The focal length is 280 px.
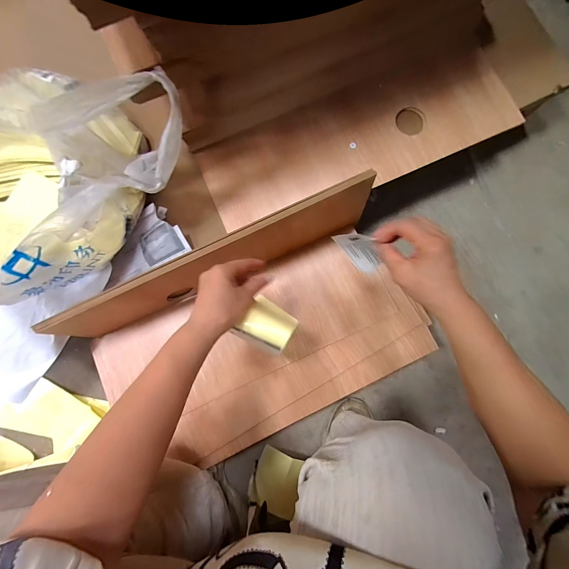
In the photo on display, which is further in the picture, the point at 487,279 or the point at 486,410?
the point at 487,279

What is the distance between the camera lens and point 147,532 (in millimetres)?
331

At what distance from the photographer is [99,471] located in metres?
0.21

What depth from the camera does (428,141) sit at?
1.565 ft

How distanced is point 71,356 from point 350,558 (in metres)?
0.63

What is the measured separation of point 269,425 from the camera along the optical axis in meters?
0.49

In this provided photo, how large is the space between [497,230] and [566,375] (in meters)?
0.32

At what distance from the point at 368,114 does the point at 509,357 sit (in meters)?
0.43

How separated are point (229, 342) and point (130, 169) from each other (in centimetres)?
31.5

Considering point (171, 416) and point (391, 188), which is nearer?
point (171, 416)

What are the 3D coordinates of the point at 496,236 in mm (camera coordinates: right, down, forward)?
(446, -101, 589)

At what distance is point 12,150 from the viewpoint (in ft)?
1.38

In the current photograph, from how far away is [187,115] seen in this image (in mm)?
413

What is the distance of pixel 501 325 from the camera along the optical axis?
56.4 cm

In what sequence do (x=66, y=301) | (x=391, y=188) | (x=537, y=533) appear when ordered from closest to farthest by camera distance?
(x=537, y=533)
(x=66, y=301)
(x=391, y=188)

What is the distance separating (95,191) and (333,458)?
0.40m

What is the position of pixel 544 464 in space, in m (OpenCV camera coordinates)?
(0.240, 0.166, 0.259)

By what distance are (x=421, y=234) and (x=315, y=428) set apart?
0.42 meters

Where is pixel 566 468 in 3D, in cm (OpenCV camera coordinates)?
(25.1, 16.4, 24.9)

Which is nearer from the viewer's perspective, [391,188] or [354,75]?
[354,75]

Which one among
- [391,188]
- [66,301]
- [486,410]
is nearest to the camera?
[486,410]

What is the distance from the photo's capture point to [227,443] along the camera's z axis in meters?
0.48

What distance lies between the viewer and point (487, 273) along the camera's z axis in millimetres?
582
